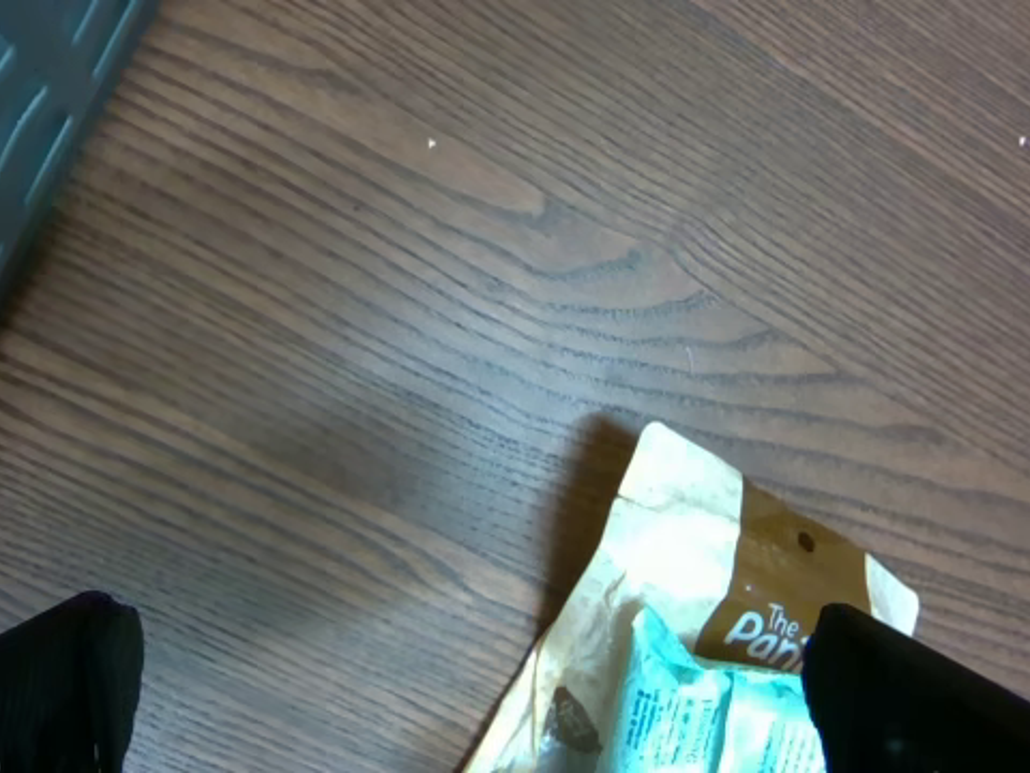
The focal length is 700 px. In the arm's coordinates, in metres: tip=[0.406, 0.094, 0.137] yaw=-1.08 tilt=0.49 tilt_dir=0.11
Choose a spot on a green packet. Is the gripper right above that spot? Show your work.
Green packet: pixel (709, 718)
Spot straight below the gripper: (381, 483)
Error right in the image ~ 0.089 m
Error up in the image ~ -0.061 m
Image right, in the arm's axes = (cos(yaw), sin(yaw)) = (cos(-1.08), sin(-1.08)) = (0.471, -0.882)
Image up, in the arm's axes = (-sin(yaw), cos(yaw)) = (0.882, 0.471)
Move = error right * image right + error up * image up = 0.089 * (0.471, -0.882) + (-0.061) * (0.882, 0.471) = (-0.012, -0.107) m
Target = tip + move = (0.406, 0.094) + (-0.012, -0.107) = (0.394, -0.013) m
Distance to move = sqrt((-0.012)**2 + (-0.107)**2) = 0.108 m
Lined up (within 0.02 m)? 0.108 >= 0.02, so no
